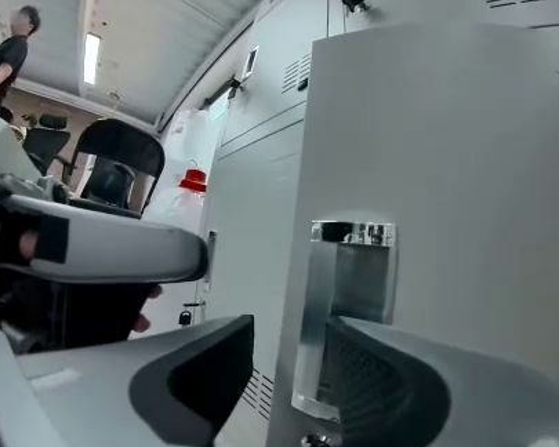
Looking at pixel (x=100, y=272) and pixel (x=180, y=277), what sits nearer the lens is pixel (x=100, y=272).
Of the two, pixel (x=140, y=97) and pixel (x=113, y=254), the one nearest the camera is pixel (x=113, y=254).
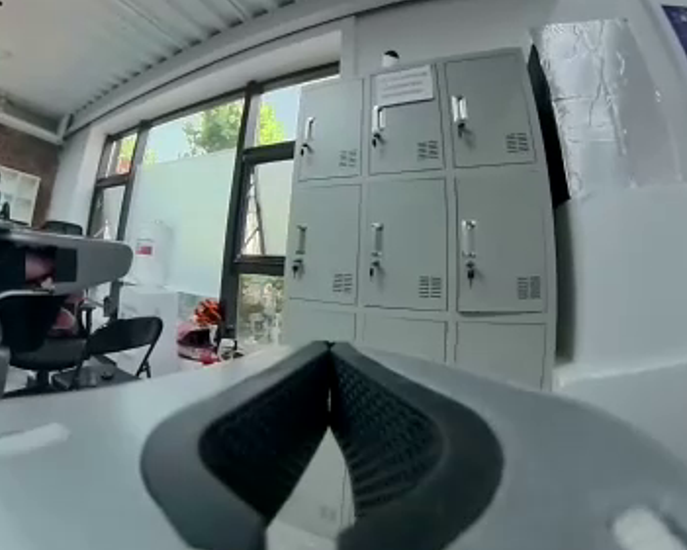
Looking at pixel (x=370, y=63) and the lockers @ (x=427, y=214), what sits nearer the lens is the lockers @ (x=427, y=214).
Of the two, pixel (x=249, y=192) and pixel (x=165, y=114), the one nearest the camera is pixel (x=249, y=192).
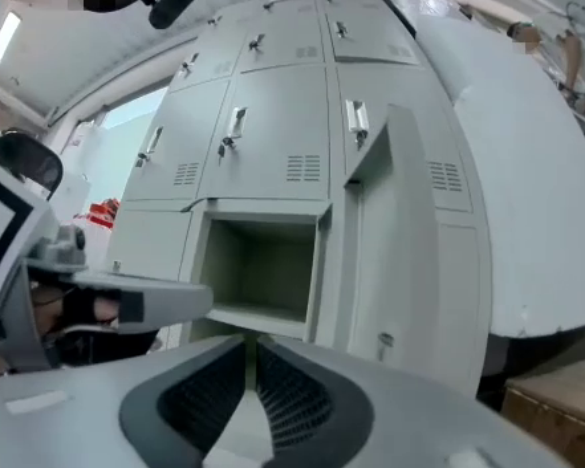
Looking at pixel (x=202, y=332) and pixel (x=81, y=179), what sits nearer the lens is pixel (x=202, y=332).
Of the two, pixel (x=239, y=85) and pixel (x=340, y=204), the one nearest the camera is pixel (x=340, y=204).
